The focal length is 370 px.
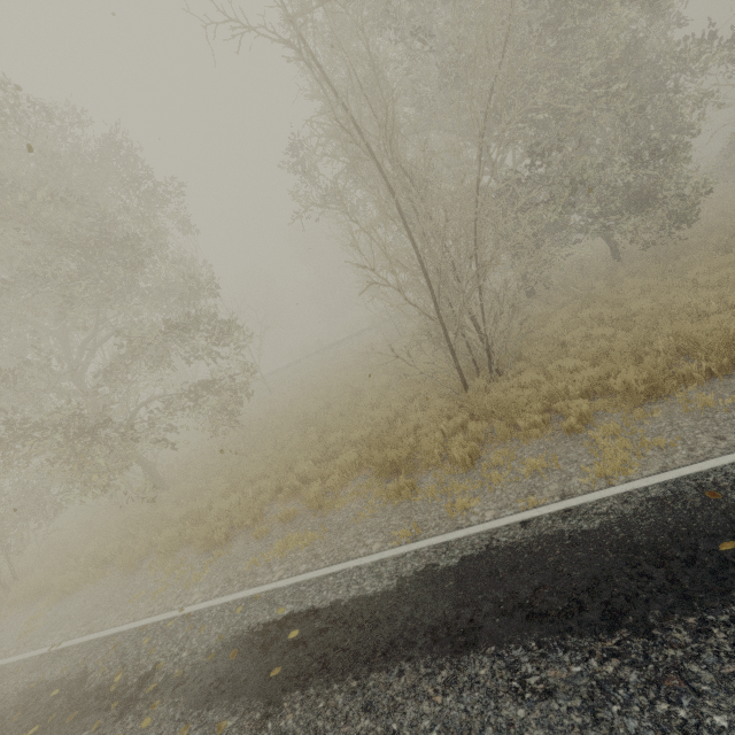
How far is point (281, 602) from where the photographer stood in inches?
229

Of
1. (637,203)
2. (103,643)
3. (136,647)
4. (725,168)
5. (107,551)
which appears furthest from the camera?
(725,168)

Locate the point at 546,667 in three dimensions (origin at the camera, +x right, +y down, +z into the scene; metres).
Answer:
(1.62, 2.73, 3.34)

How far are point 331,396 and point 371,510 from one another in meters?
9.63

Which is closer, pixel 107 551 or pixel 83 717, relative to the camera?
pixel 83 717

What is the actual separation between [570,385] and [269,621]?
7.44 meters

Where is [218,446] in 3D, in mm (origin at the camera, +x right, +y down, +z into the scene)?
(-7297, 3860, 18031)

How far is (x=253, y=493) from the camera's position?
11.2 meters

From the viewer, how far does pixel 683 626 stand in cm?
318

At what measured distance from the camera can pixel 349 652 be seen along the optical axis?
4.40 metres

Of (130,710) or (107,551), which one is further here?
(107,551)

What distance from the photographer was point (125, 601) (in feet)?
27.9

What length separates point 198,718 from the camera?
14.7 feet

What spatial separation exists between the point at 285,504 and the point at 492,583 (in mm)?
6267

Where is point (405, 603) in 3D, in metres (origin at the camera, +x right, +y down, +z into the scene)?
(0.49, 3.03, 4.72)

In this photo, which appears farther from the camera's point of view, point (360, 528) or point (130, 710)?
point (360, 528)

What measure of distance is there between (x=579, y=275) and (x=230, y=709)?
19407 mm

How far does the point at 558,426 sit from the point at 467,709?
5.23m

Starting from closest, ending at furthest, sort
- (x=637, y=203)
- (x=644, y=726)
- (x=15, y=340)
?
(x=644, y=726) → (x=637, y=203) → (x=15, y=340)

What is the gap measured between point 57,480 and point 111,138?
12562 millimetres

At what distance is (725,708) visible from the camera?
262cm

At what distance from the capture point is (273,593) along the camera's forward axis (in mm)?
6148

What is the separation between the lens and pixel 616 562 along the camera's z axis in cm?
399
